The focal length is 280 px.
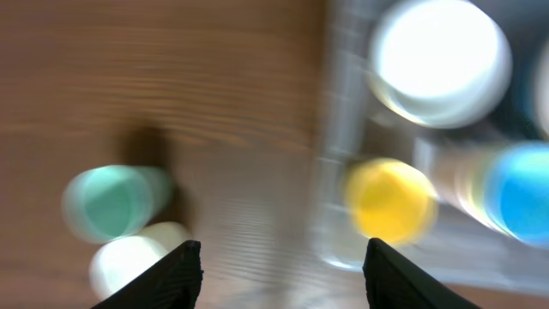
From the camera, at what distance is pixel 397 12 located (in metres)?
0.337

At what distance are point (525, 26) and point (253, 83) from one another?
0.336 meters

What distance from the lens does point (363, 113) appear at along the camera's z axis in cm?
35.3

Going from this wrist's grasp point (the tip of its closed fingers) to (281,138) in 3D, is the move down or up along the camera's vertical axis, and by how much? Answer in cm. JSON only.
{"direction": "up", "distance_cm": 5.5}

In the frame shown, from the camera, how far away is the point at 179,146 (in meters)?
0.370

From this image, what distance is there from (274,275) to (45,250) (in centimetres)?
32.5

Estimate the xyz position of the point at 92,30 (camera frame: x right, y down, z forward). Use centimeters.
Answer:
(-24.6, -16.6, 36.8)

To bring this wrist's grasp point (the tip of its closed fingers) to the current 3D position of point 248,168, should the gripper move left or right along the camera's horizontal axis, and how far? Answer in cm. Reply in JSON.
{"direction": "left", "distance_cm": 3.6}

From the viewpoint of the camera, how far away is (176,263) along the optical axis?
77 millimetres

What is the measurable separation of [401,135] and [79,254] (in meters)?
0.465

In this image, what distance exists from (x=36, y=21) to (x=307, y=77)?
0.371 metres

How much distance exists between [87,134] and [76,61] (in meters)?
0.099

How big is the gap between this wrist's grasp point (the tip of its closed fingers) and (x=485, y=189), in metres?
0.234

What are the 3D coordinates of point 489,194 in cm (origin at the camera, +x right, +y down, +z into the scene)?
(18.4, 3.4, 23.8)

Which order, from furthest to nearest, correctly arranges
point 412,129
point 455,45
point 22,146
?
point 22,146
point 412,129
point 455,45

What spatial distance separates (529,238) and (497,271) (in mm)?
166

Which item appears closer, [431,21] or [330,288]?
[431,21]

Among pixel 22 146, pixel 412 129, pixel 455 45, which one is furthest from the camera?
pixel 22 146

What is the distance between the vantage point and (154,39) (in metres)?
0.364

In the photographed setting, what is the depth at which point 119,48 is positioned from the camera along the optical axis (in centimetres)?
36.7

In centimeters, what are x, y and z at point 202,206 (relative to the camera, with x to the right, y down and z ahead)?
(-9.8, 6.8, 37.2)

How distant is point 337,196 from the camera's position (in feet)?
1.183

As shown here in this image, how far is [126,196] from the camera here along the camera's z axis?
319 millimetres

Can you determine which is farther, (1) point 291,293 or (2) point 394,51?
(1) point 291,293

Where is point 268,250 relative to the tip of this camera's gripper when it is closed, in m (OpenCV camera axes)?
(-0.010, 0.092, 0.275)

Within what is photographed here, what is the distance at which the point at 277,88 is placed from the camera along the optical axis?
0.359m
